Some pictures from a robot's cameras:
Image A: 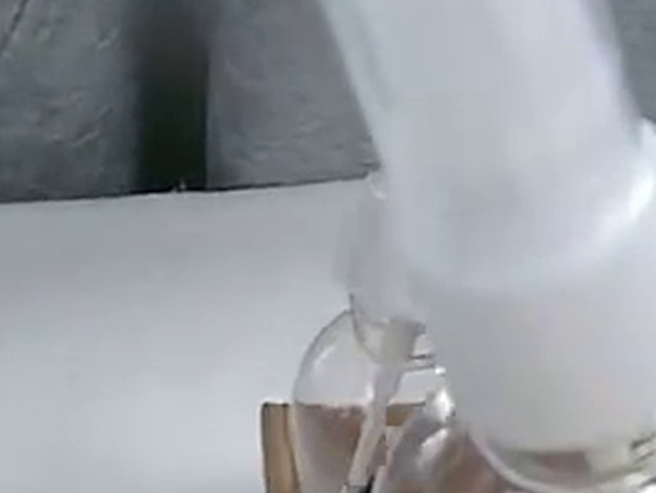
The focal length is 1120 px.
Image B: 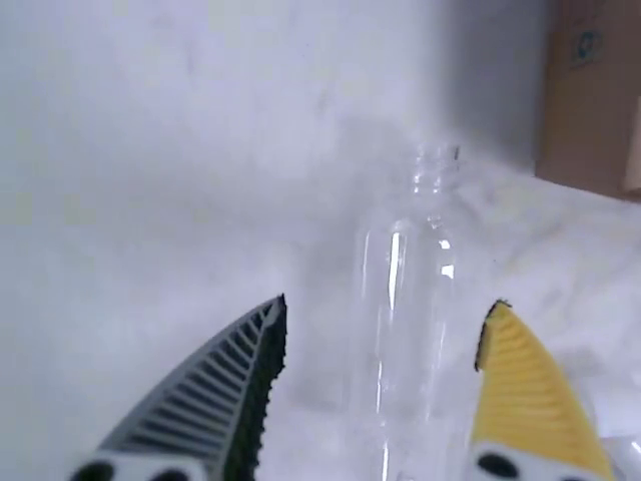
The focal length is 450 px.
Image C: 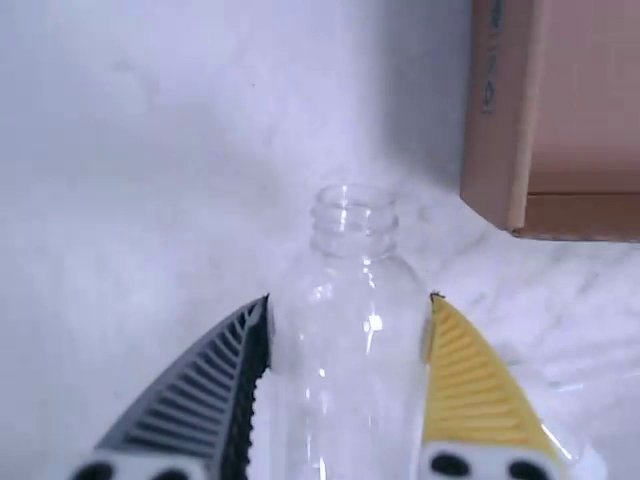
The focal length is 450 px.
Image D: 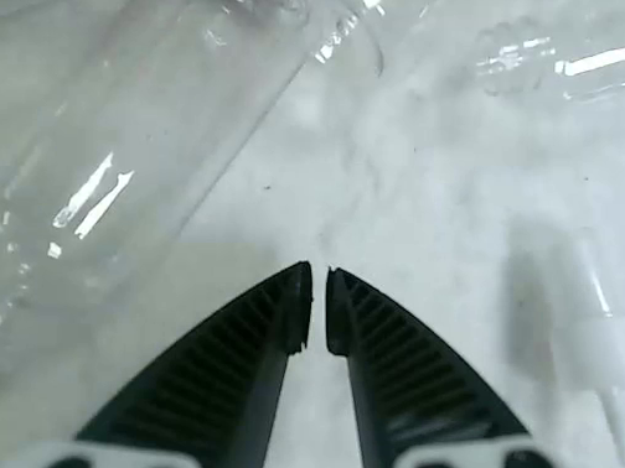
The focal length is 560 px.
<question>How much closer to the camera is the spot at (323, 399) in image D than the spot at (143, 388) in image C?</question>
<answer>4.2 cm</answer>
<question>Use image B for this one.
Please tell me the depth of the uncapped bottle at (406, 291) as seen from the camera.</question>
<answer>16.6 cm</answer>
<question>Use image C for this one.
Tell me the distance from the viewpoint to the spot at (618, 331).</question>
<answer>19.2 cm</answer>
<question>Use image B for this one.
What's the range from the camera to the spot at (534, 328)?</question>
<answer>16.8 cm</answer>
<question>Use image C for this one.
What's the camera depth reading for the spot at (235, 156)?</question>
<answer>17.2 cm</answer>
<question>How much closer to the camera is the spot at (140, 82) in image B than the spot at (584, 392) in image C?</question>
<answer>4.7 cm</answer>
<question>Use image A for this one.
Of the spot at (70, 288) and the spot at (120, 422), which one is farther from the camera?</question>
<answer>The spot at (70, 288)</answer>
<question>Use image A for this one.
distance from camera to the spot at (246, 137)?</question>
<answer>41.2 cm</answer>
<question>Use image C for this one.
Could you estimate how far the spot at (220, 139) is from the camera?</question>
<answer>17.0 cm</answer>
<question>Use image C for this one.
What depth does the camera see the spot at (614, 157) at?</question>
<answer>17.1 cm</answer>
